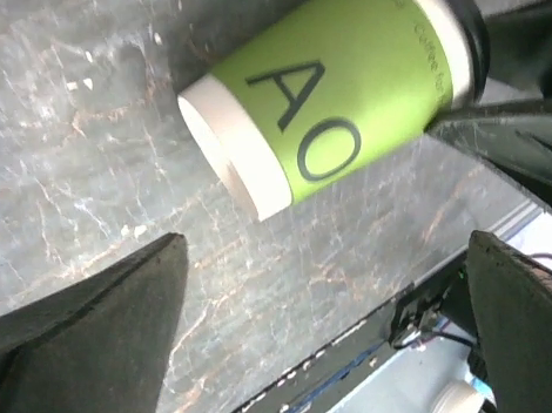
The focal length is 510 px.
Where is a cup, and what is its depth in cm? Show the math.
Position in the image: (331, 90)
Endpoints: (292, 13), (391, 151)
Size in pixels = sqrt((391 - 292)^2 + (151 - 13)^2) = 170 px
Real size ≈ 6.9 cm
Depth = focal length * real size / size in pixels = 510 * 6.9 / 170 = 20.7 cm
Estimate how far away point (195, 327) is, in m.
0.31
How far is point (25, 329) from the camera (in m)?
0.08
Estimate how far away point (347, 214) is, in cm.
37.0
